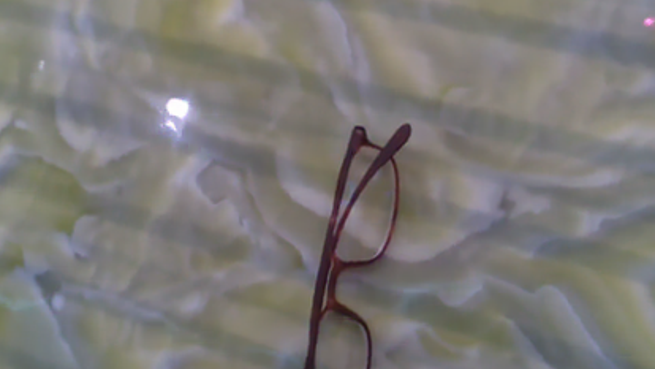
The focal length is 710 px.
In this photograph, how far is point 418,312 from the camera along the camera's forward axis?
0.287m

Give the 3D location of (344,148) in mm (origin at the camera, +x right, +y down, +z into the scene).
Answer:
(7, -15, 301)

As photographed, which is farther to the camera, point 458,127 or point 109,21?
point 109,21

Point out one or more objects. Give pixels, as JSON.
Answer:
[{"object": "glasses", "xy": [352, 255]}]

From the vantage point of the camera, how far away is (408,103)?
0.295m

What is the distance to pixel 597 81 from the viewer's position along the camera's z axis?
0.276 meters

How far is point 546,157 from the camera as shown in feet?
0.915

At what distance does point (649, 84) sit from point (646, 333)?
9.3 cm

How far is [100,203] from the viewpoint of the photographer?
0.330 meters

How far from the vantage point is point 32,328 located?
33.3 centimetres

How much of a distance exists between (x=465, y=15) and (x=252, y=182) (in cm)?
11.4

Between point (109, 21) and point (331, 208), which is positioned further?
point (109, 21)

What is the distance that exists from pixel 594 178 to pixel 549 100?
0.035 m

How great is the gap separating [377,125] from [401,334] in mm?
86

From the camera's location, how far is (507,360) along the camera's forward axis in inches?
10.87

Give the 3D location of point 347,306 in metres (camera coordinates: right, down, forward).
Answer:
(0.008, 0.050, 0.295)

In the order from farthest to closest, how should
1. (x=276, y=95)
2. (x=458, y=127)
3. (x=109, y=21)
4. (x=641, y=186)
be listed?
1. (x=109, y=21)
2. (x=276, y=95)
3. (x=458, y=127)
4. (x=641, y=186)

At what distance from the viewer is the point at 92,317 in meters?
0.326
